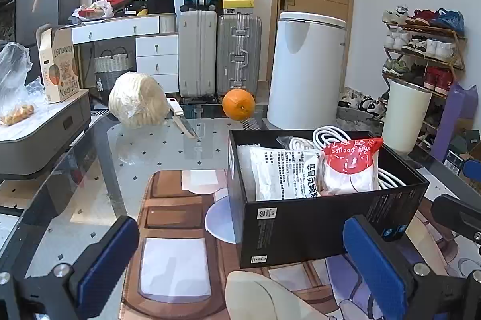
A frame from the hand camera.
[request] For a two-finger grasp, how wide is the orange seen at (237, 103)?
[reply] Somewhere near 2.5 inches.
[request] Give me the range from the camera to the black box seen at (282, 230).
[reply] I'd say 6.6 inches.
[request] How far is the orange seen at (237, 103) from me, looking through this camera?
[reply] Depth: 17.7 inches.
